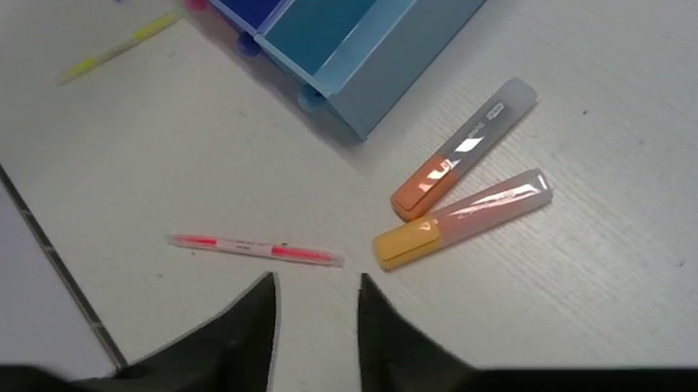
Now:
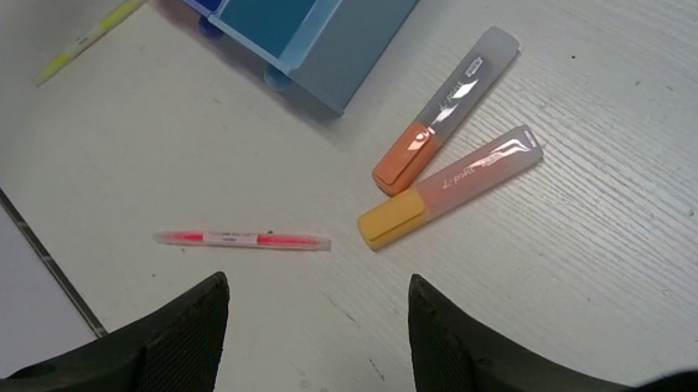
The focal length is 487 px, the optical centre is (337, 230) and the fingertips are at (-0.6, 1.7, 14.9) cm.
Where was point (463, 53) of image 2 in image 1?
[484, 98]
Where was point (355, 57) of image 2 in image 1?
[386, 89]
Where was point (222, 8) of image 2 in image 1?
[267, 29]
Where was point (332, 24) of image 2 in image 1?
[374, 57]
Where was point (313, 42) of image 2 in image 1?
[355, 72]
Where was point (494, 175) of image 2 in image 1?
[506, 212]
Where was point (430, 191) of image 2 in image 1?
[446, 221]
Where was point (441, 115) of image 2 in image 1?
[461, 152]
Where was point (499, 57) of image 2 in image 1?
[518, 105]
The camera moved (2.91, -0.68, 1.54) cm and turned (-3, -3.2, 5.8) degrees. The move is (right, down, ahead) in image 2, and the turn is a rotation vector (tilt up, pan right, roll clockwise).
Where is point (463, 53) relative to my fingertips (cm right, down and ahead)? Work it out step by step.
Same point in image 1: (484, 98)
Lens distortion: small
Corrected for the turn = (484, 98) rotated by (3, 3.2, -5.8) degrees = (501, 51)
Parallax in x = 501 - 463 = 38 px
Pixels from centre = 501 - 337 = 164 px
Depth = (focal length * move right - pixels from centre * move ahead) / parallax = (487 * 2.91 - 164 * 1.54) / 38 = (1417.17 - 252.56) / 38 = 1164.61 / 38 = 30.6 cm
Right of the camera = (x - centre x) * depth / focal length = (463 - 337) * 30.6 / 487 = 7.9 cm
Down from the camera = (y - centre y) * depth / focal length = (53 - 230) * 30.6 / 487 = -11.1 cm
From the fingertips = (right, down, depth) - fingertips = (7.9, -11.1, 30.6) - (-0.6, 1.7, 14.9) = (8.5, -12.8, 15.7) cm
Between the fingers? no
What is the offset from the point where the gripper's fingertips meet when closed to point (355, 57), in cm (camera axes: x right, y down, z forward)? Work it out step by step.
Same point in image 1: (386, 89)
Lens distortion: small
Corrected for the turn = (386, 89) rotated by (3, 3.2, -5.8) degrees = (398, 54)
Parallax in x = 398 - 355 = 43 px
Pixels from centre = 398 - 337 = 61 px
Depth = (focal length * move right - pixels from centre * move ahead) / parallax = (487 * 2.91 - 61 * 1.54) / 43 = (1417.17 - 93.94) / 43 = 1323.23 / 43 = 30.8 cm
Right of the camera = (x - centre x) * depth / focal length = (355 - 337) * 30.8 / 487 = 1.1 cm
Down from the camera = (y - centre y) * depth / focal length = (57 - 230) * 30.8 / 487 = -10.9 cm
From the fingertips = (right, down, depth) - fingertips = (1.1, -10.9, 30.8) - (-0.6, 1.7, 14.9) = (1.7, -12.6, 15.9) cm
Between the fingers? no
